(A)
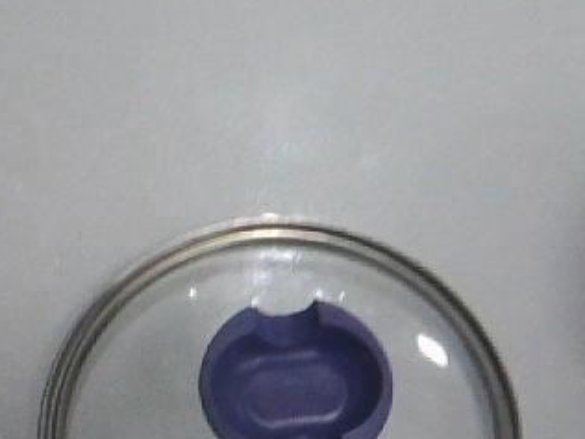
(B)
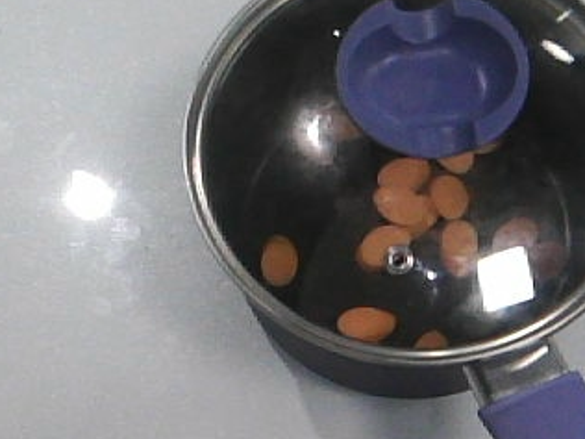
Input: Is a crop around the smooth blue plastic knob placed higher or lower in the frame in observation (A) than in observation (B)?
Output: lower
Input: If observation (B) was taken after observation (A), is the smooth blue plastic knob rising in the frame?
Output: yes
